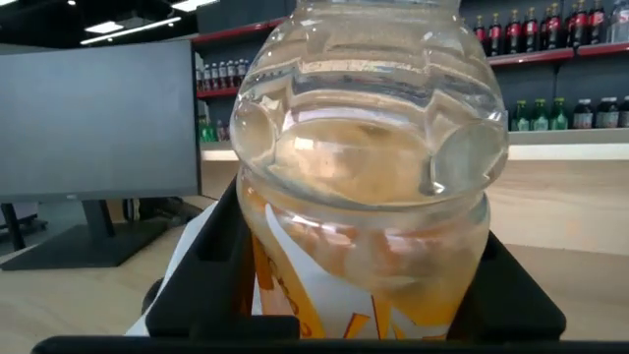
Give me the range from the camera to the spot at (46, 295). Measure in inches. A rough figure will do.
around 19 in
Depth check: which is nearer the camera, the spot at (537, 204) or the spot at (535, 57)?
the spot at (537, 204)
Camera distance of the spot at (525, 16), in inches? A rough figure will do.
around 63 in
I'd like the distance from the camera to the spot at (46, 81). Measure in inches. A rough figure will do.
around 24 in
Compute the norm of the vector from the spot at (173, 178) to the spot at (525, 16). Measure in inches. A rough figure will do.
around 73 in
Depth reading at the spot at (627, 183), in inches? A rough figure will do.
around 17 in
